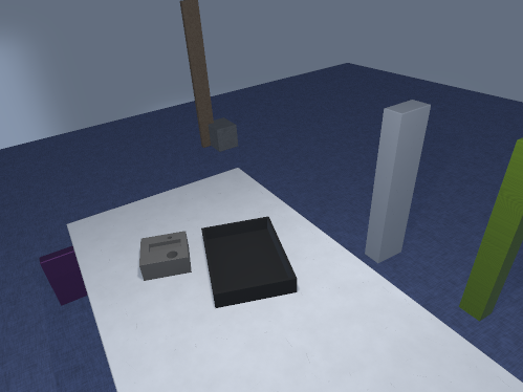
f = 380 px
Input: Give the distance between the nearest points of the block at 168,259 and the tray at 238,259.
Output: 4.7 cm
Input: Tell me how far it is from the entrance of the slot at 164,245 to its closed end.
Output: 1.3 cm
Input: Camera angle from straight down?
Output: 59 degrees
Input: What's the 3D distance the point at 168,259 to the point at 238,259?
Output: 19.9 cm
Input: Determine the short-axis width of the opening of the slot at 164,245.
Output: 3.6 cm
